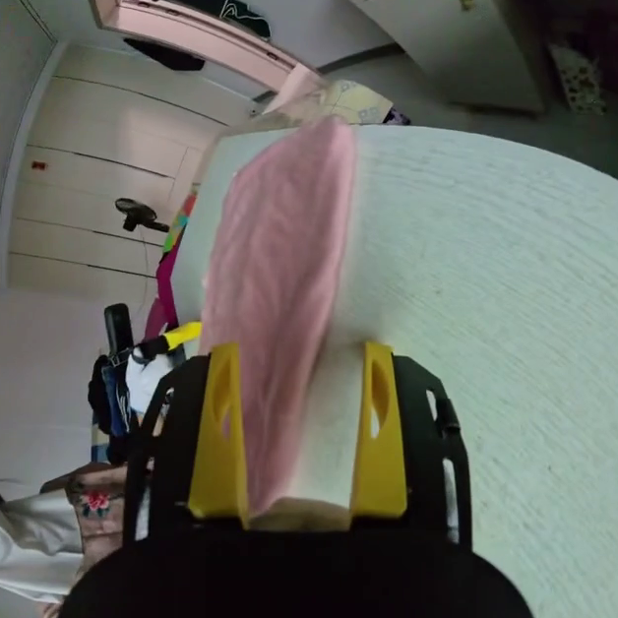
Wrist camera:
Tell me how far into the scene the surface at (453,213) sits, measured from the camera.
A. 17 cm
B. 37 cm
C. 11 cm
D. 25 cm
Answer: A.
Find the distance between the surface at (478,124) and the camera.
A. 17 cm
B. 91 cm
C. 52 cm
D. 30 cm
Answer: B.
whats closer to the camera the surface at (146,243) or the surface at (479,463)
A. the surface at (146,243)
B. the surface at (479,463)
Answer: B.
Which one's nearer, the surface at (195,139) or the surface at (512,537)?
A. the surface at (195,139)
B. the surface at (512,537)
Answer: B.
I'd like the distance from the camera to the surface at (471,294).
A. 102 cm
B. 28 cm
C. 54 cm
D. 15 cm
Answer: D.
